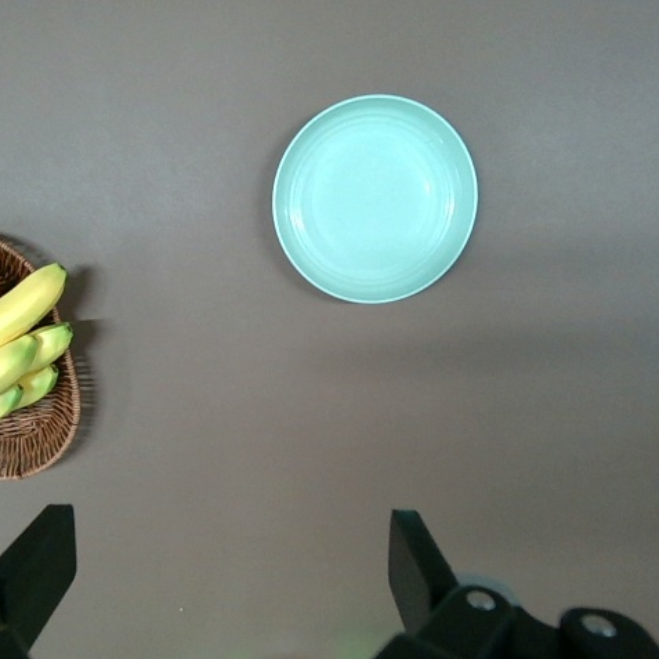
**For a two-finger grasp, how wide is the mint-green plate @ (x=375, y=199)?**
7.9 inches

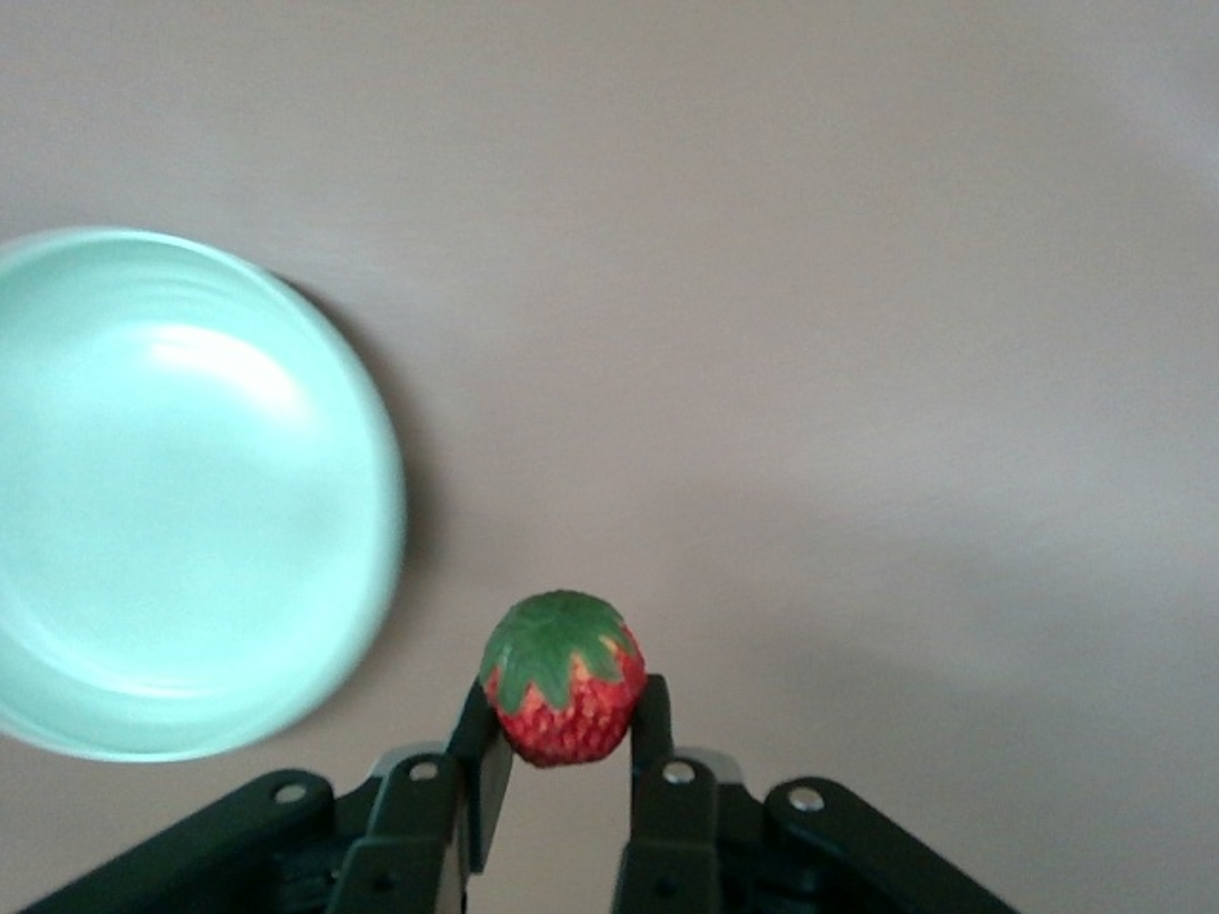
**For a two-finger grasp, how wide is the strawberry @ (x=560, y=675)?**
1.2 inches

